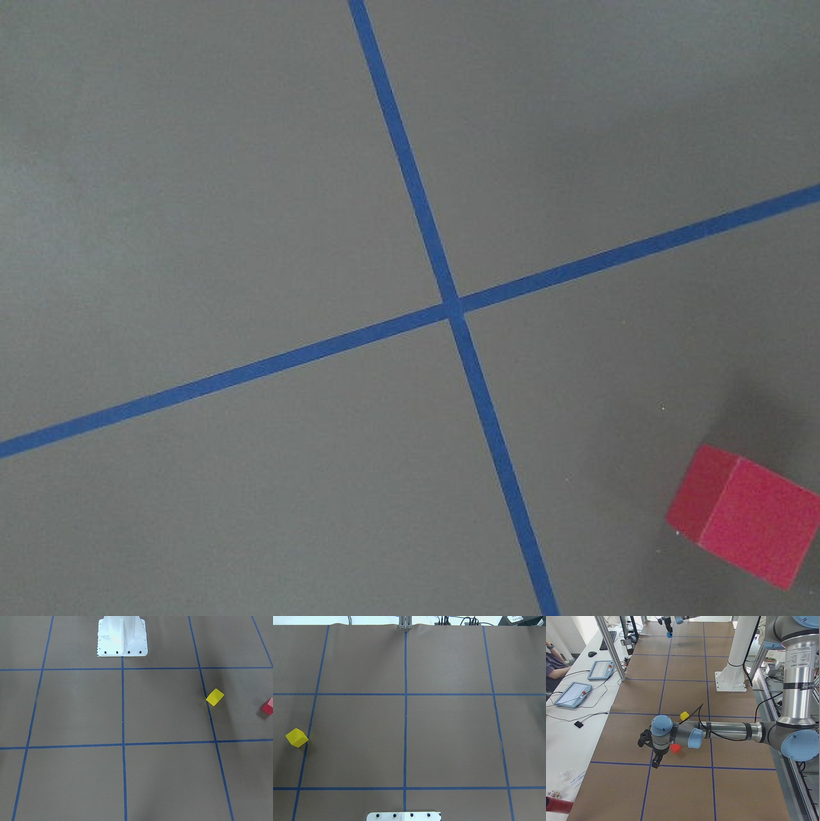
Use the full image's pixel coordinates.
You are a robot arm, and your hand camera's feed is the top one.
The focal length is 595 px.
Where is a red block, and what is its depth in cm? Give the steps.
Position in the image: (743, 512)
Opposite edges: (723, 560), (767, 469)
Size in pixels = sqrt((767 - 723)**2 + (560 - 469)**2) = 101 px
Real size ~ 5.1 cm
Distance = focal length * real size / size in pixels = 595 * 5.1 / 101 = 30.0 cm
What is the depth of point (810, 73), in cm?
36.7
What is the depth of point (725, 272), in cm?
36.0
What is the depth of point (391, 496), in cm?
36.4
